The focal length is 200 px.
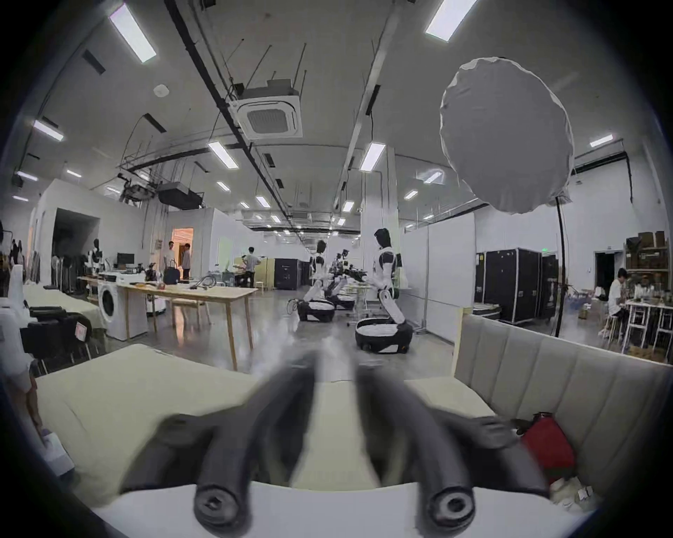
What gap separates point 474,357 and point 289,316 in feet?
12.624

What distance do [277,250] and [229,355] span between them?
584.6 cm

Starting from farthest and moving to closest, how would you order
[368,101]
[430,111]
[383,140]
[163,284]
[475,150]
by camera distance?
[383,140] > [430,111] > [368,101] > [163,284] > [475,150]

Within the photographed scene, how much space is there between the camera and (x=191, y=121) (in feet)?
9.914

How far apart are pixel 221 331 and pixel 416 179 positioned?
7.434m

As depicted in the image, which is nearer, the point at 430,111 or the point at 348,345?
the point at 348,345

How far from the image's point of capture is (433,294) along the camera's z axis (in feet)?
9.502

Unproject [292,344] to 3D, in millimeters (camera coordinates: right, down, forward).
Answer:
(-598, 1026, 2553)

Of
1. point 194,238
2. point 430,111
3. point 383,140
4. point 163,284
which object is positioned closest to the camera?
point 163,284

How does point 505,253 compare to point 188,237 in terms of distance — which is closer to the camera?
point 505,253

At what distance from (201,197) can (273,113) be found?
18.027 feet

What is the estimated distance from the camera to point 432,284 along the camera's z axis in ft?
9.631

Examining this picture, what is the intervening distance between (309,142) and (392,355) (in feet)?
19.975

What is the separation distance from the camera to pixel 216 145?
305.4 centimetres

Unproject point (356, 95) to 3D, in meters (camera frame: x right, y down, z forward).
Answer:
(0.441, -3.907, 3.319)

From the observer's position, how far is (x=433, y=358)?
2045mm

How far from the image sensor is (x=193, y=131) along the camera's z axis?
10.903 feet

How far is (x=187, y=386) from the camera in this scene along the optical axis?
62.9 centimetres

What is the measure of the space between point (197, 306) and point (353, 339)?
95.78 inches

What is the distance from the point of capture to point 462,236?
2.294 m

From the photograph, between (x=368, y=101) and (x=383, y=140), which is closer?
(x=368, y=101)

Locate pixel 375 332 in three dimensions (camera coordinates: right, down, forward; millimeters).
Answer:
(465, 754, 2268)

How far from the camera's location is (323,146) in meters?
5.518
